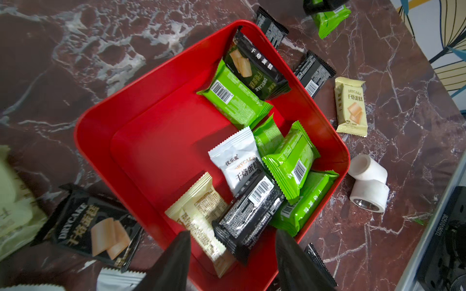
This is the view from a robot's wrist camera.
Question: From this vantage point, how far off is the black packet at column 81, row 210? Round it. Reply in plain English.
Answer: The camera is separated from the black packet at column 81, row 210 by 0.14 m.

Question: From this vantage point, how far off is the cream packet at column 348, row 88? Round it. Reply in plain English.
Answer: The camera is separated from the cream packet at column 348, row 88 by 0.25 m.

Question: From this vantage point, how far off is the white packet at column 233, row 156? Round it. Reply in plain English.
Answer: The camera is separated from the white packet at column 233, row 156 by 0.17 m.

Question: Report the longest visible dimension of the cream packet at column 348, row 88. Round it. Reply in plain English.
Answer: The real-world length of the cream packet at column 348, row 88 comes to approximately 0.08 m.

